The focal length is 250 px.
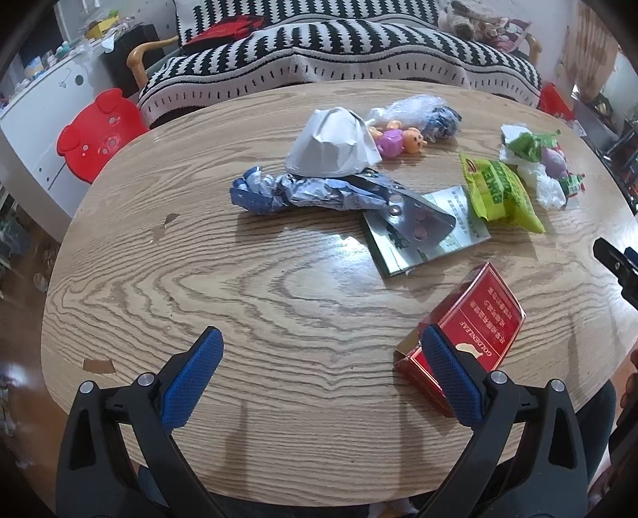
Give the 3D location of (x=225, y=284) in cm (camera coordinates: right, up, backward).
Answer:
(-7.6, -2.0, -18.8)

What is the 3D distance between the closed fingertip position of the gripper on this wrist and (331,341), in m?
0.038

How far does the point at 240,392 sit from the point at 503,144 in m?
0.414

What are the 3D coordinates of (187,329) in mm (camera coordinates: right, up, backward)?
(-107, -57, -172)

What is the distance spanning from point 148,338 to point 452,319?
238 millimetres

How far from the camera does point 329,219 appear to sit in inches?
8.17

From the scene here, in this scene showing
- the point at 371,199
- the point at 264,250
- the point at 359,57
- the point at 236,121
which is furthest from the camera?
the point at 359,57

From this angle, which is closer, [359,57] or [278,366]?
[278,366]

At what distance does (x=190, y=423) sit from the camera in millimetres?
135

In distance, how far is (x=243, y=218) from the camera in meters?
0.218

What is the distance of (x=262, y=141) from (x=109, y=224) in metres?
0.244

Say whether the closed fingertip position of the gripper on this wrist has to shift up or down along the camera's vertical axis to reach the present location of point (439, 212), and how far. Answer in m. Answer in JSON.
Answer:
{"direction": "up", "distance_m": 0.065}

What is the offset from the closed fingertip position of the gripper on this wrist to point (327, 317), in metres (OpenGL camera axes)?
(0.006, -0.006, -0.038)

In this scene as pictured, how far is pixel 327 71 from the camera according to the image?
603 mm

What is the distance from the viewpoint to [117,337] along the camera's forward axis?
0.171 metres

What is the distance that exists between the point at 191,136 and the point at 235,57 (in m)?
0.506

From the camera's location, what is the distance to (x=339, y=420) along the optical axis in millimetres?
134

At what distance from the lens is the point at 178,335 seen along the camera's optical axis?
170mm

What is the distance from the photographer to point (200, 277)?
0.633 ft

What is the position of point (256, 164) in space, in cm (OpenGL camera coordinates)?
(-7.0, 10.5, -25.3)

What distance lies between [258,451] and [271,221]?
18.6 cm

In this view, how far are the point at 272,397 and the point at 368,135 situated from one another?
217 millimetres

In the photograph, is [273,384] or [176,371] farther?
[273,384]

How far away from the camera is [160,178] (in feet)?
0.892

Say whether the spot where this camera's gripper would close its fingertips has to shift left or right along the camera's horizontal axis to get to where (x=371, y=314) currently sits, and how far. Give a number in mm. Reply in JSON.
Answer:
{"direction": "right", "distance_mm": 36}

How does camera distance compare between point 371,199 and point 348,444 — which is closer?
point 348,444

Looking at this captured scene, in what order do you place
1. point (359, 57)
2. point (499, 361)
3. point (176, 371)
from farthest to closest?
point (359, 57)
point (499, 361)
point (176, 371)
